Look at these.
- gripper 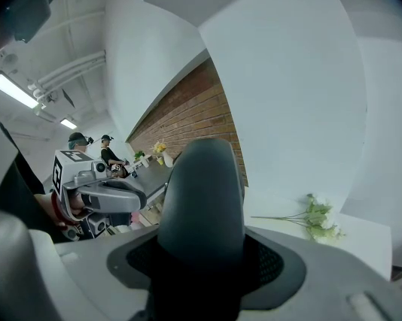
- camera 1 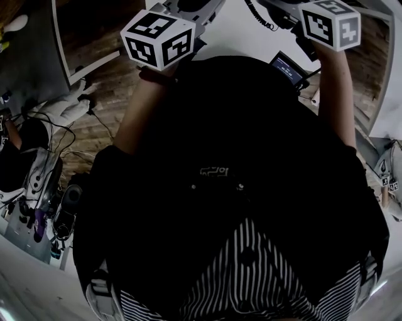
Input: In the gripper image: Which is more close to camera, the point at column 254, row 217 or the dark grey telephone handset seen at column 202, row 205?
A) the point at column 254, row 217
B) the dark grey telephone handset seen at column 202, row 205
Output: B) the dark grey telephone handset seen at column 202, row 205
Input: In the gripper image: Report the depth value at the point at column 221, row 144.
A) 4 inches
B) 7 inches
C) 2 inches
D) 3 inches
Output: A) 4 inches
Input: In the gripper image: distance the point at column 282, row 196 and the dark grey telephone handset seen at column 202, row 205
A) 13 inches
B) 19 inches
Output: B) 19 inches
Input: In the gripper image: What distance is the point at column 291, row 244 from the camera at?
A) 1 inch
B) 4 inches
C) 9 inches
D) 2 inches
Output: D) 2 inches
